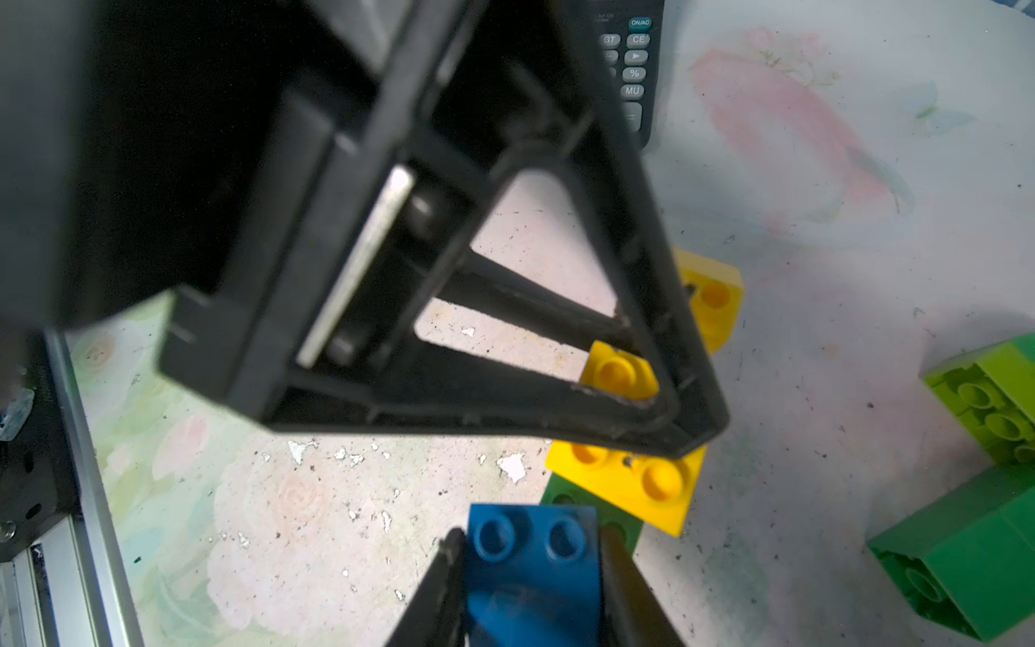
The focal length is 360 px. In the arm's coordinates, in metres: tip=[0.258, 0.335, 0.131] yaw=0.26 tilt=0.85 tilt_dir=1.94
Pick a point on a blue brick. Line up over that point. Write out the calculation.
Blue brick: pixel (532, 563)
Where the gripper would land: (525, 543)
Offset right in the image: about 0.004 m
Offset up in the image: about -0.002 m
Image right, in the arm's axes = (cos(yaw), sin(yaw)) = (cos(0.26), sin(0.26)) = (0.966, 0.257)
Image up, in the arm's axes = (-sin(yaw), cos(yaw)) = (-0.257, 0.966)
Move = offset right * image right + offset up * image up = 0.004 * (0.966, 0.257) + (-0.002) * (-0.257, 0.966) = (0.004, -0.001) m
Goal = tip + move = (0.258, 0.335) + (0.004, -0.001) = (0.262, 0.334) m
Length of the move = sqrt(0.004^2 + (-0.001)^2) = 0.004 m
Lined up to begin with (within 0.02 m)? 0.004 < 0.02, so yes
